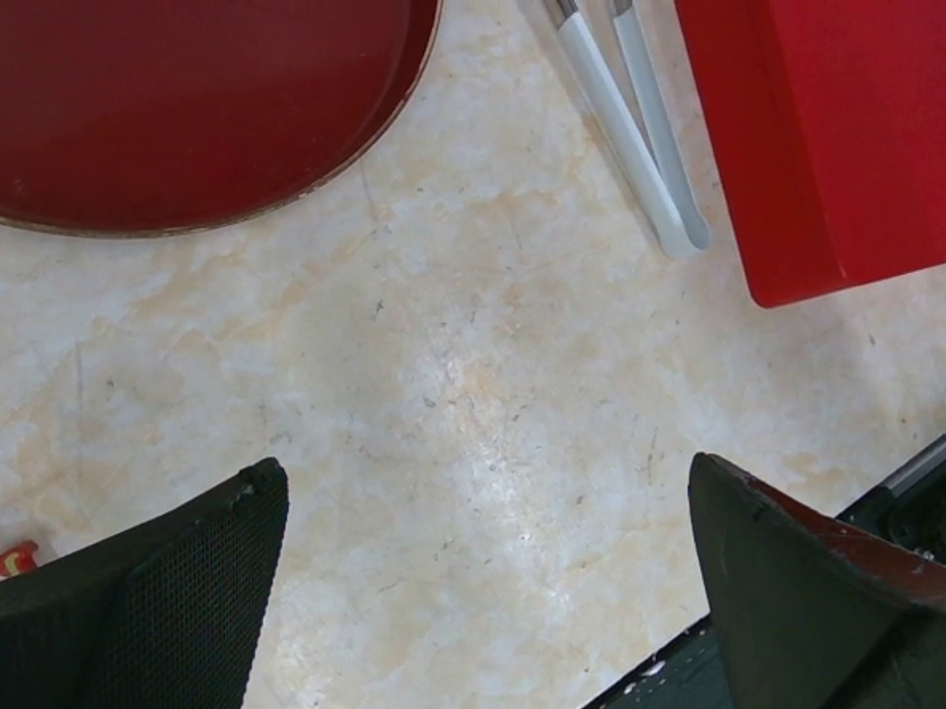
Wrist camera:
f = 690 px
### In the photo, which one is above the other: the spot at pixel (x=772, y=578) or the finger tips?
the finger tips

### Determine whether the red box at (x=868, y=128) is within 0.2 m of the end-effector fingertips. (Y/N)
N

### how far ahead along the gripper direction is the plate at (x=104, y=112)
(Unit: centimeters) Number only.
20.0

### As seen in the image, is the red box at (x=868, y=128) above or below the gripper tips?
above

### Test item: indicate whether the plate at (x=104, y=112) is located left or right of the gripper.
left

